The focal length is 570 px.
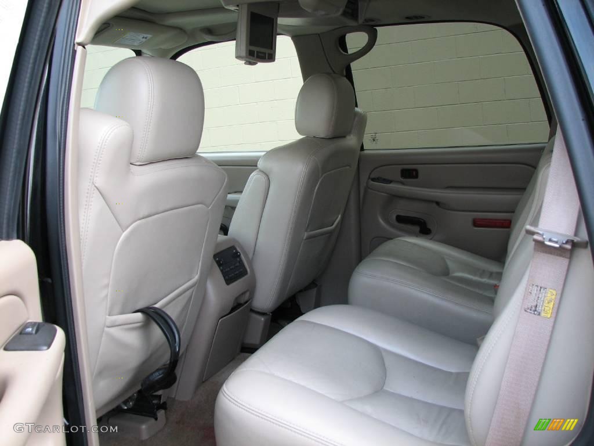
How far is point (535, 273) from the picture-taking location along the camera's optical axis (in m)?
1.02

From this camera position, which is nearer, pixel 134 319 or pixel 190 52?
pixel 134 319

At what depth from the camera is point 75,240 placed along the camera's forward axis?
1.18m

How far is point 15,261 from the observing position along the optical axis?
1032 millimetres

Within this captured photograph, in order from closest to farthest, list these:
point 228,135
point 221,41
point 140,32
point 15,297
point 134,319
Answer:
point 15,297, point 134,319, point 140,32, point 221,41, point 228,135

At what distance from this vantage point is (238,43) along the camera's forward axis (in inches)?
82.7

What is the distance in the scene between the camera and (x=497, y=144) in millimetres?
2957

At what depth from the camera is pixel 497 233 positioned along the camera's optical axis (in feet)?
9.56

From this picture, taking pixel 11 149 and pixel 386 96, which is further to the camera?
pixel 386 96

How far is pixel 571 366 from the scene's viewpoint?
102 cm

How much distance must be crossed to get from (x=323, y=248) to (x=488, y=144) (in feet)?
3.45

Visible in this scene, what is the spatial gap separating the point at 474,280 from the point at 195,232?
4.39 feet

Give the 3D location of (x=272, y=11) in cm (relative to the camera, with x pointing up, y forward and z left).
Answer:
(83, 222, 10)

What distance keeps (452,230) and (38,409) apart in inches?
97.0

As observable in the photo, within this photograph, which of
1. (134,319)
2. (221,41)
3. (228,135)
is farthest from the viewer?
(228,135)

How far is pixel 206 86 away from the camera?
3.96 meters

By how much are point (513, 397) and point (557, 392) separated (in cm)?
8

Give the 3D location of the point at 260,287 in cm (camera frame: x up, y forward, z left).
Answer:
(-27, 243, 16)

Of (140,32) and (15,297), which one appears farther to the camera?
(140,32)

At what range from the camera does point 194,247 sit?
5.79 ft

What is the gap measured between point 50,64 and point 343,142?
157cm

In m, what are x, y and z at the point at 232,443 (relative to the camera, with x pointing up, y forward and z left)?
(-0.53, 1.36, 0.15)

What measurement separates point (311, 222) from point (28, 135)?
1465mm
